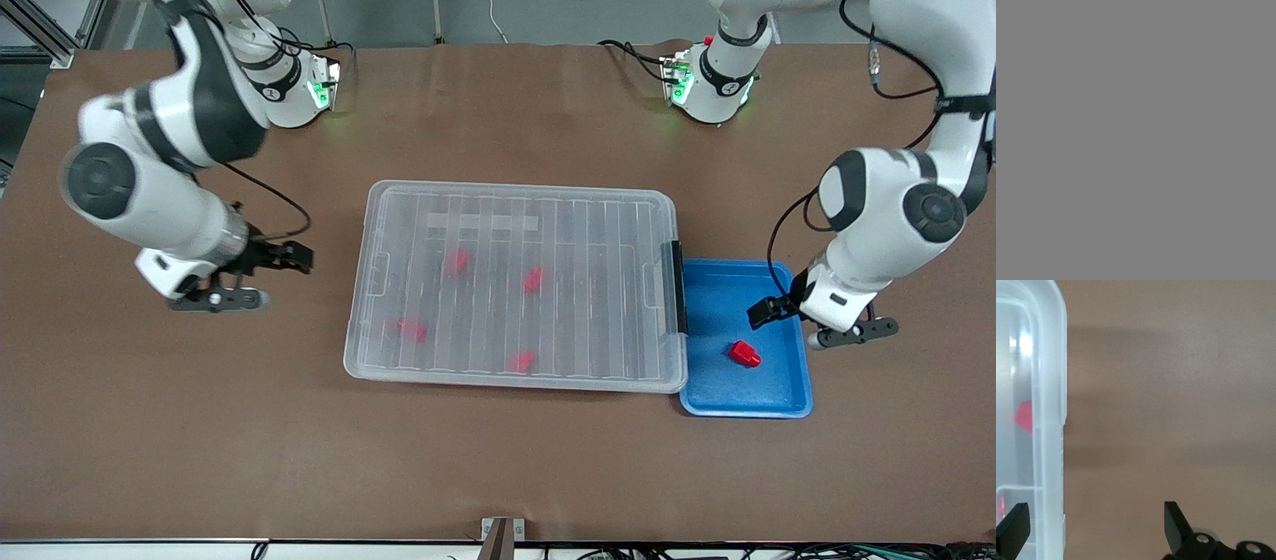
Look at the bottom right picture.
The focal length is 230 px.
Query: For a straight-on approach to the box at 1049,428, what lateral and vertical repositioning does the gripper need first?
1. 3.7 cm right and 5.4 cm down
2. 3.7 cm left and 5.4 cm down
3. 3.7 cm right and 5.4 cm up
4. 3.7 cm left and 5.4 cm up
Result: 4
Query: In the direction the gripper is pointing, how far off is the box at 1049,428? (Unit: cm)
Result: 1.5 cm
